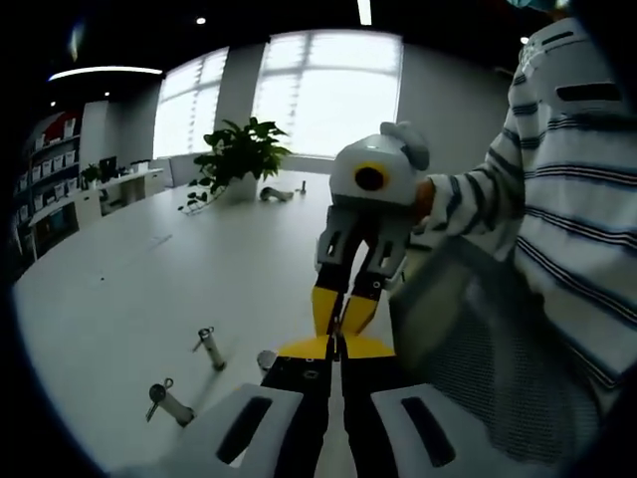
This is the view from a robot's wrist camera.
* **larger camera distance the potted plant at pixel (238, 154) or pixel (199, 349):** potted plant at pixel (238, 154)
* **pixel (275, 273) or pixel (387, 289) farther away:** pixel (275, 273)
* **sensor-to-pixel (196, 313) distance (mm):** 263
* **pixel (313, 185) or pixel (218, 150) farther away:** pixel (313, 185)
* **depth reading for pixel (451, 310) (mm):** 250
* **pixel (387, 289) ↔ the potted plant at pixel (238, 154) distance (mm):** 820
